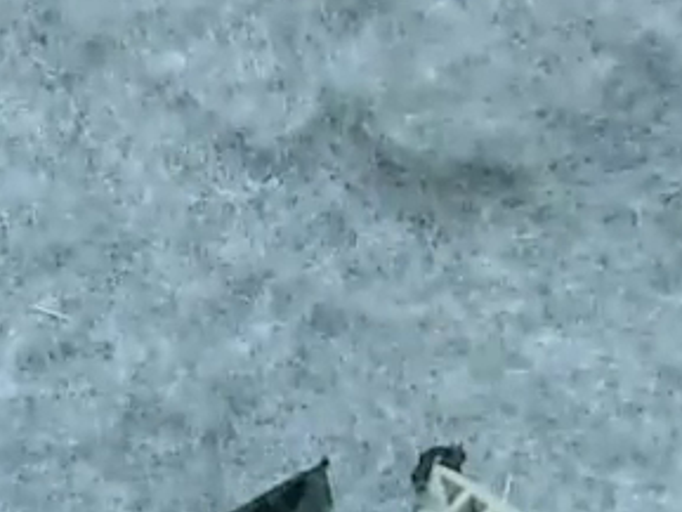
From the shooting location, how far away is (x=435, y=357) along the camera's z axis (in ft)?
0.439

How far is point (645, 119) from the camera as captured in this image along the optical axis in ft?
0.431

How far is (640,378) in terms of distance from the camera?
0.420ft

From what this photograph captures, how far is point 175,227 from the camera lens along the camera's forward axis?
0.144 meters

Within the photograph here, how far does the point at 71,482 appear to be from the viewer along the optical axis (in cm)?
14.4

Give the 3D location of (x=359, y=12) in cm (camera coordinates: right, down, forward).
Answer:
(0.2, -3.1, 14.1)

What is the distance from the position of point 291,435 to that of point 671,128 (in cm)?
6.1

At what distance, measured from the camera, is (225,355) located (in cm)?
14.0

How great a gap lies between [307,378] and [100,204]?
0.125ft

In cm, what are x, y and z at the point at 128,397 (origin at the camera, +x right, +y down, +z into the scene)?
(-2.9, 1.9, 14.3)

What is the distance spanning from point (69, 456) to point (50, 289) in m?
0.023

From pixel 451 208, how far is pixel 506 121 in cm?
1.3

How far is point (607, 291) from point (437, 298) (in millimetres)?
21

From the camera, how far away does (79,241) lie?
0.484 feet

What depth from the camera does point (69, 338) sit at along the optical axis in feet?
0.480

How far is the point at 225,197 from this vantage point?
143 millimetres

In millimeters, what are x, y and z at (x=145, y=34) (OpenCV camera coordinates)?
(-27, -30, 149)

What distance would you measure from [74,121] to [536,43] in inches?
2.50
